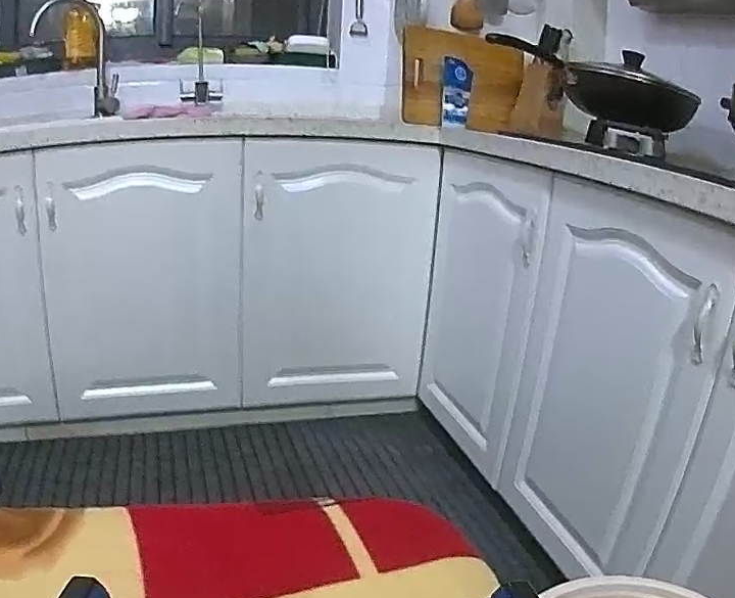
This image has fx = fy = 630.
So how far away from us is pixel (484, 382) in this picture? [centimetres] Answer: 131.8 centimetres.
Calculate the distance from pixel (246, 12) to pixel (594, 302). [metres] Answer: 1.482 metres.
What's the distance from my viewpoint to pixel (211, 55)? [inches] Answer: 69.6 inches.
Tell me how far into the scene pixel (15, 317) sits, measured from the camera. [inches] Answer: 50.0 inches.
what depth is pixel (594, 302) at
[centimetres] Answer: 96.9 centimetres.
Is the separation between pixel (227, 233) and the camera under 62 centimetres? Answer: No.
